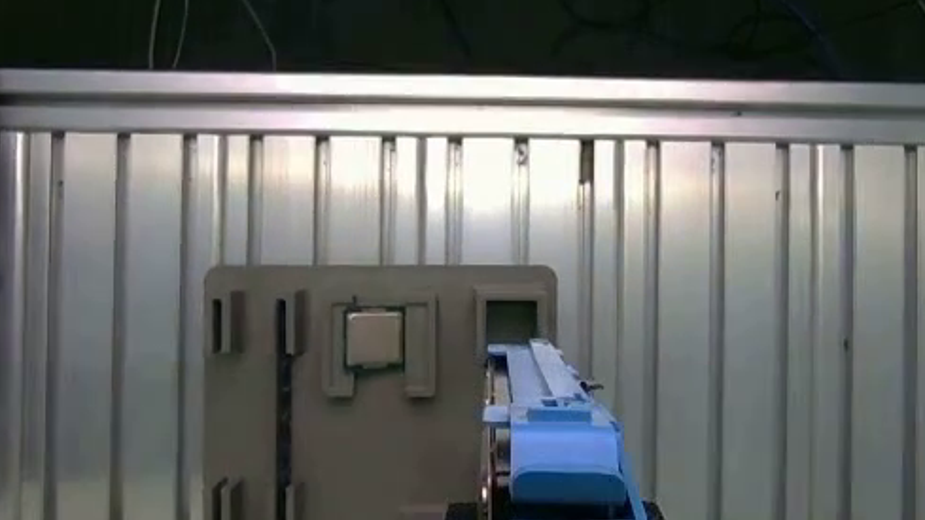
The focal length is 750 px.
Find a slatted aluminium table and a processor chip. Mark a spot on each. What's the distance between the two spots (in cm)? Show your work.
Slatted aluminium table: at (844, 352), depth ≈ 46.0 cm
Processor chip: at (371, 337), depth ≈ 43.2 cm
Gap in the image plane ≈ 28.6 cm
Depth gap = 46.0 − 43.2 = 2.8 cm
Distance = √(gap in the image plane² + depth gap²) = √(28.6² + 2.8²) = 28.7 cm
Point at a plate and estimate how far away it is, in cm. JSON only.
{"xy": [258, 409], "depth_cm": 44.0}
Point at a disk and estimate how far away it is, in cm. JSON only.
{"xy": [560, 515], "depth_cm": 12.2}
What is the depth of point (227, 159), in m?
0.453
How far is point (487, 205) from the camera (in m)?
0.455
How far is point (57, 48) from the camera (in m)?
1.283
